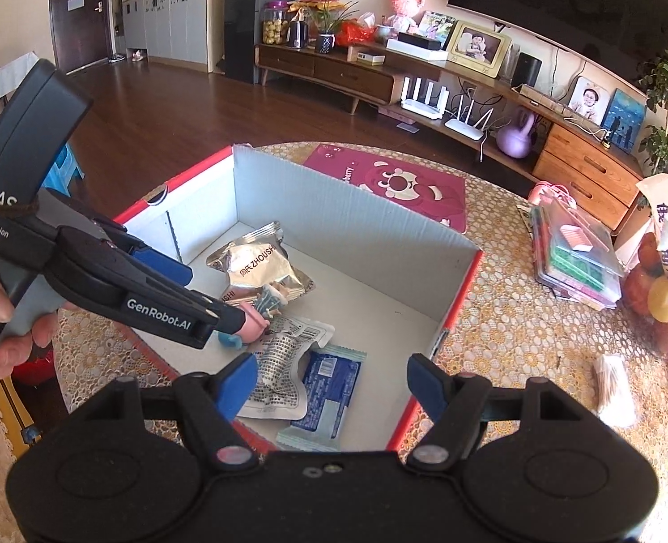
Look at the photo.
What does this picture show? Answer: A handheld black gripper is over an open white box with red edges holding several wrapped packets, on a patterned table in a living room with a wooden TV stand behind.
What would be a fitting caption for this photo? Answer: A gripper reaches into an open box of small packets on a living room table.
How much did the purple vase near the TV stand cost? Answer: I can't tell the vase's price from a photo.
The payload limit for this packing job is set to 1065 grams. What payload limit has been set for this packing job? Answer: 1065 grams
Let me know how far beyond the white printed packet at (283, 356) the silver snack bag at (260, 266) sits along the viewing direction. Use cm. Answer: 4.7
